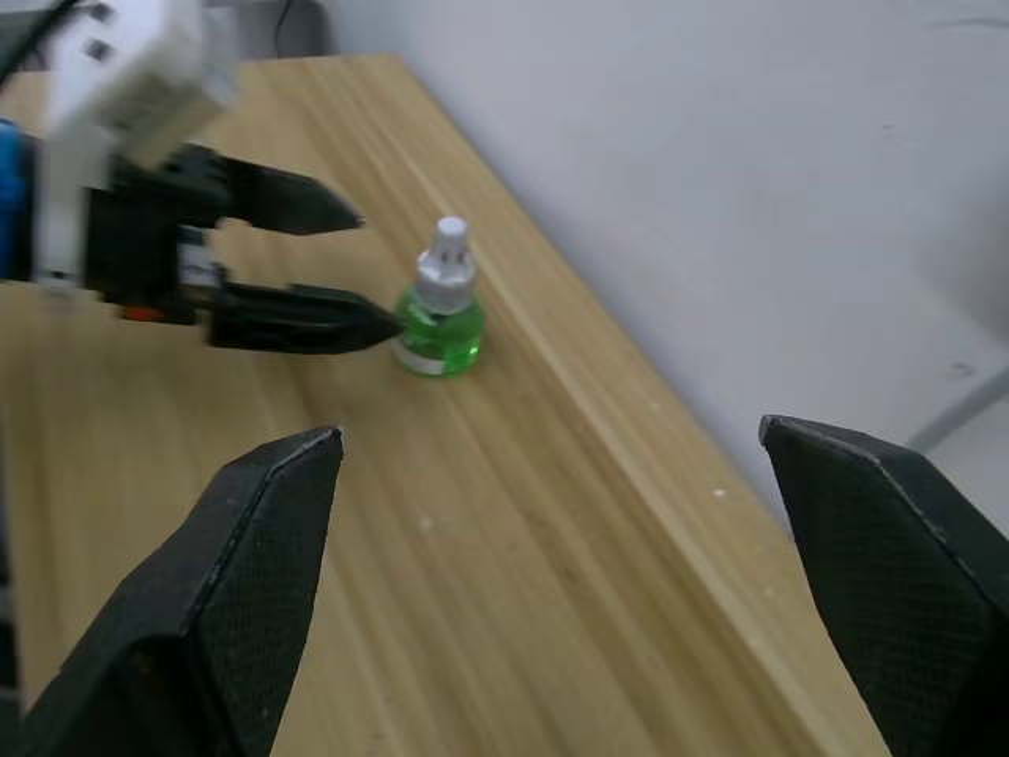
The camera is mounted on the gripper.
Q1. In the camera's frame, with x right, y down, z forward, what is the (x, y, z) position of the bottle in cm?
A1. (-3.1, -3.1, 27.8)

